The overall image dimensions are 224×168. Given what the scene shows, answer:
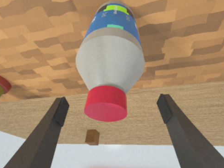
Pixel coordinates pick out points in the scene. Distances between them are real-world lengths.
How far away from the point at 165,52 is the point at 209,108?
7.030 ft

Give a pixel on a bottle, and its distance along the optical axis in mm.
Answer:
(110, 61), 76 mm

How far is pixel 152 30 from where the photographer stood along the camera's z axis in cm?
17.5

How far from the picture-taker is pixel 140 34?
18.1cm

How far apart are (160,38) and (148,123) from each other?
245.3 cm

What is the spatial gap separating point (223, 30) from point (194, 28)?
0.045m

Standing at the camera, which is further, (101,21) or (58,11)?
(58,11)

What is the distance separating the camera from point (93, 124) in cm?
253.7

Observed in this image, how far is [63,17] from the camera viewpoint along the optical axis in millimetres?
167

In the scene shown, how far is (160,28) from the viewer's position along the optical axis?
6.77 inches

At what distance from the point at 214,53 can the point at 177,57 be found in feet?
0.210

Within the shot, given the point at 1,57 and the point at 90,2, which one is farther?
the point at 1,57

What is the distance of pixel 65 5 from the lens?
0.507ft

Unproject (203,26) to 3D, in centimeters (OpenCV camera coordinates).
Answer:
(14.3, -9.0, 16.7)

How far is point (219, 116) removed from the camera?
1.892 meters

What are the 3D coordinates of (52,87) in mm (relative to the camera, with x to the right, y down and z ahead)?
(-174, 9, 309)

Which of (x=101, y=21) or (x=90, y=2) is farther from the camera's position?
(x=90, y=2)

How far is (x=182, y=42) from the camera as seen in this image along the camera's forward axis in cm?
18.7
